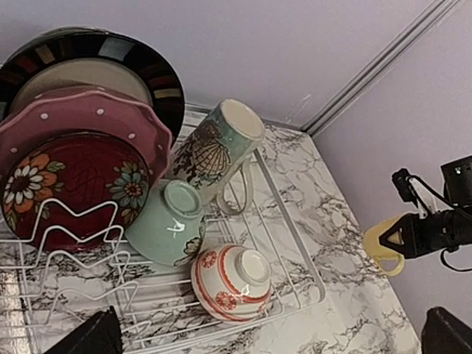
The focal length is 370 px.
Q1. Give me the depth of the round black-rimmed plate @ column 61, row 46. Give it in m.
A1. 0.270 m

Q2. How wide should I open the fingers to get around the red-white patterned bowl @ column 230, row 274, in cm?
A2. 9.5 cm

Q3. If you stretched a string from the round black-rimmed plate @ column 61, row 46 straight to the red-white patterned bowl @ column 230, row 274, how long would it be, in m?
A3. 0.305 m

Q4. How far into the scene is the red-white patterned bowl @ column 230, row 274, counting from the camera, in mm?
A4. 411 mm

